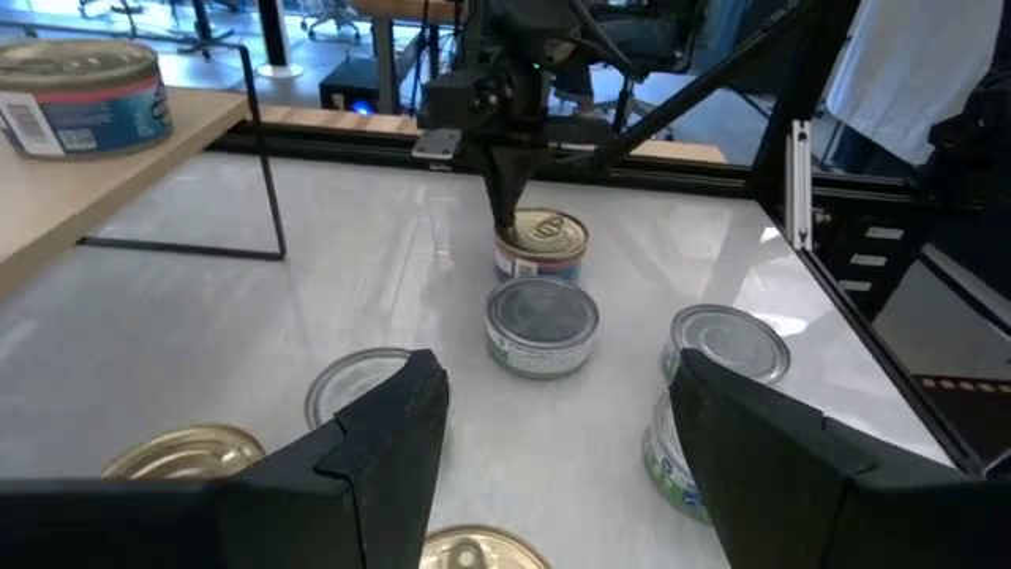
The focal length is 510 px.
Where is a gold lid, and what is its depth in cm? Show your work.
Position in the image: (201, 451)
Opposite edges: (125, 453), (262, 449)
Apparent size = √((262 - 125)² + (453 - 449)²) = 137 px
Physical size ≈ 6.5 cm
Distance from the camera = focal length · physical size / apparent size = 510 · 6.5 / 137 = 24.2 cm
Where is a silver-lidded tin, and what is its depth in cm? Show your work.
Position in the image: (542, 310)
Opposite edges: (487, 327), (596, 327)
Apparent size = 596 - 487 = 109 px
Physical size ≈ 8.0 cm
Distance from the camera = focal length · physical size / apparent size = 510 · 8.0 / 109 = 37.4 cm
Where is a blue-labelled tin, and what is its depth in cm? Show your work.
Position in the image: (542, 245)
Opposite edges: (495, 242), (586, 244)
Apparent size = √((586 - 495)² + (244 - 242)²) = 91 px
Physical size ≈ 8.0 cm
Distance from the camera = focal length · physical size / apparent size = 510 · 8.0 / 91 = 44.8 cm
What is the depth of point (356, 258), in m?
0.481
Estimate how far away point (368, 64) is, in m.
2.275
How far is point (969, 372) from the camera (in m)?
1.705
